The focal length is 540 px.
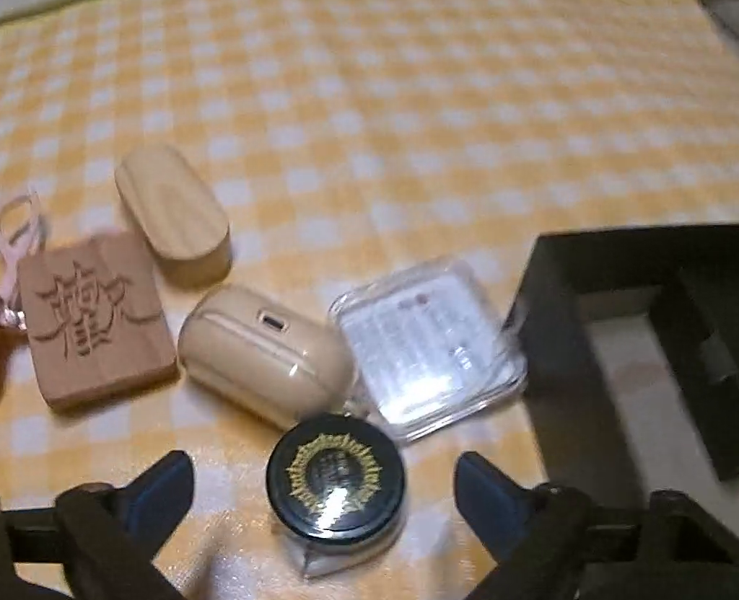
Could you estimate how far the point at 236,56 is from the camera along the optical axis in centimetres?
36.6

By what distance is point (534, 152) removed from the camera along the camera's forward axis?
0.34 m

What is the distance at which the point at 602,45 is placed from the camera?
1.425 ft

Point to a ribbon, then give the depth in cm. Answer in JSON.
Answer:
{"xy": [20, 249], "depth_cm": 24.1}

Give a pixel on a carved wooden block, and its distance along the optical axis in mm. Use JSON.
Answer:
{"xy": [96, 319], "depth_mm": 217}

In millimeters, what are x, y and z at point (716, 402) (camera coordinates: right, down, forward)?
(164, 45, 213)

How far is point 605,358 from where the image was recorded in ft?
0.82

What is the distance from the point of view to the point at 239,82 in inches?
13.70

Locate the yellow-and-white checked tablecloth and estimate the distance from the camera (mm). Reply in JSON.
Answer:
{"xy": [399, 99], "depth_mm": 353}

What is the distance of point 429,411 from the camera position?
223 millimetres

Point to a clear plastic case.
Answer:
[431, 347]

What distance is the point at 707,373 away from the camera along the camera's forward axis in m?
0.22

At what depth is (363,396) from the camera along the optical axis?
22.7 cm

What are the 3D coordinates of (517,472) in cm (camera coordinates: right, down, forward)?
(6.4, 7.3, 21.6)

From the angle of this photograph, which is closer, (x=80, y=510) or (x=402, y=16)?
(x=80, y=510)

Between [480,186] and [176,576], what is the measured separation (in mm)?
260

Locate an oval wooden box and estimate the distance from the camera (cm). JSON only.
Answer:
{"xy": [175, 214], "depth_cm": 24.9}

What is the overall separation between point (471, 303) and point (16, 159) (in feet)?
0.97

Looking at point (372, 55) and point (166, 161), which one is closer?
point (166, 161)

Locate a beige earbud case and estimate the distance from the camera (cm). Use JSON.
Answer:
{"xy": [262, 355], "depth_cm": 20.2}

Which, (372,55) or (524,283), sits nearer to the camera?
(524,283)

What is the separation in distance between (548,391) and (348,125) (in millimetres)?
206

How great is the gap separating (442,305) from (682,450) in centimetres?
14.0
